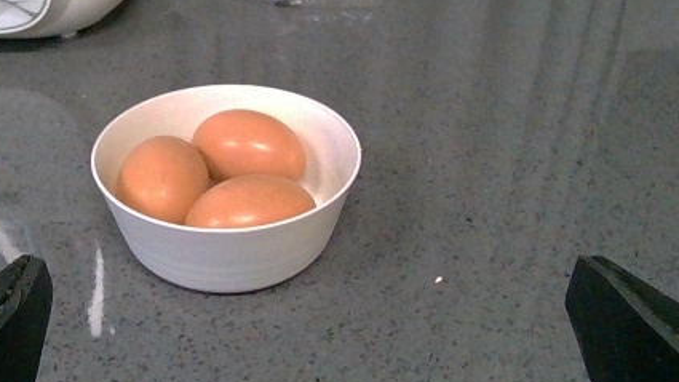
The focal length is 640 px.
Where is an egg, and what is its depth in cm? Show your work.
Location: (256, 198)
Edge pixels: (190, 208), (308, 193)
Size in the image = √((308 - 190)² + (208 - 193)²) = 119 px
Actual size ≈ 4.8 cm
Depth = focal length · actual size / size in the image = 640 · 4.8 / 119 = 25.8 cm
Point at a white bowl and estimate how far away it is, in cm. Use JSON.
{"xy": [253, 258], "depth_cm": 24.2}
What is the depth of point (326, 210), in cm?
24.4
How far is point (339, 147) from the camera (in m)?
0.290
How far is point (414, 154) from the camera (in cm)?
35.6
